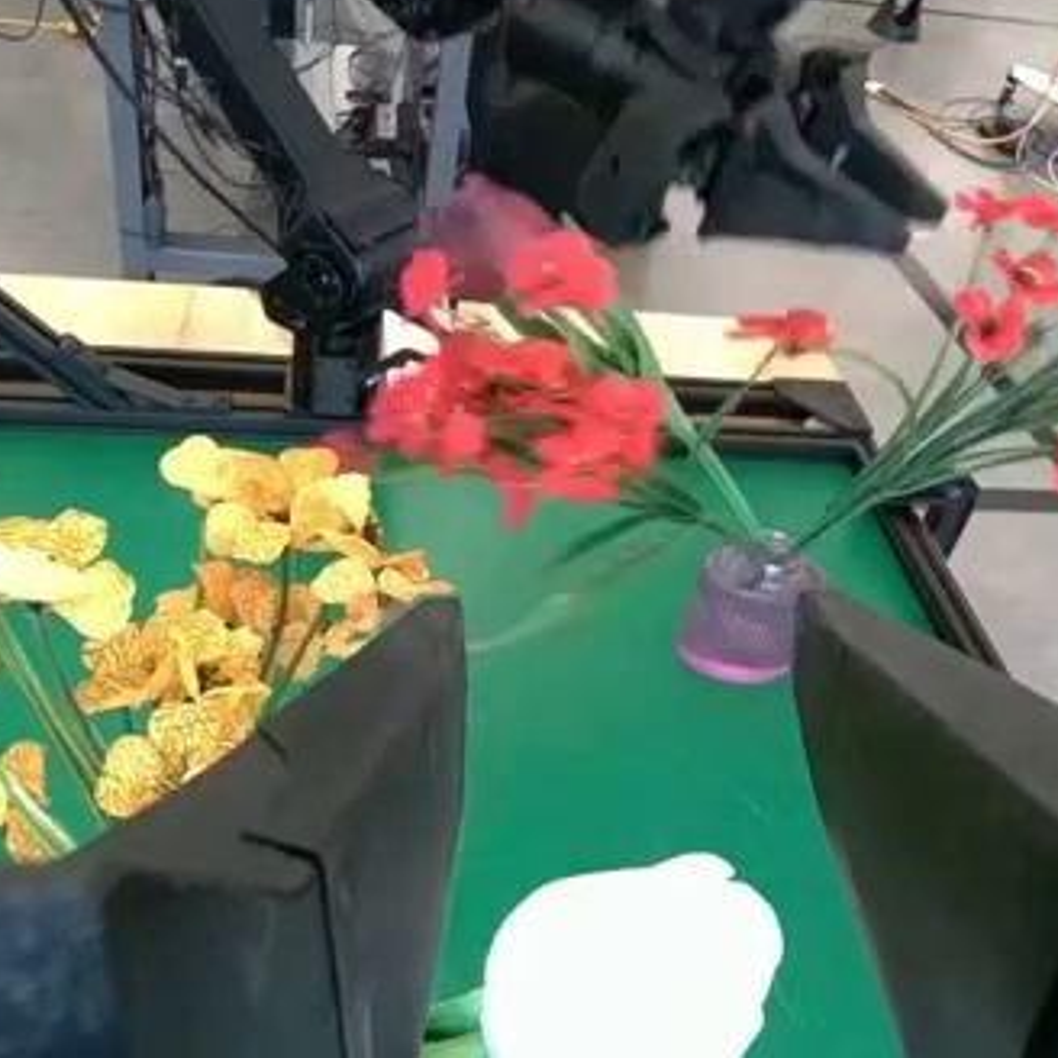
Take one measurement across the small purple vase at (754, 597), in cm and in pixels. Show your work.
Physical size ≈ 8.5 cm
Opposite edges: (721, 678), (780, 535)
Size in the image = √((780 - 721)² + (678 - 535)²) = 155 px
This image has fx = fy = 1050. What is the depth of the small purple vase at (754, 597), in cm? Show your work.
Distance from the camera = focal length × physical size / size in the image = 1050 × 8.5 / 155 = 57.6 cm
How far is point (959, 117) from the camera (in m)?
3.632
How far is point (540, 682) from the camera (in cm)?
56.6
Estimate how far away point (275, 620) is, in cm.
26.4
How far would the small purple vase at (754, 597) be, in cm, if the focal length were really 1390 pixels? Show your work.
Distance from the camera = focal length × physical size / size in the image = 1390 × 8.5 / 155 = 76.2 cm
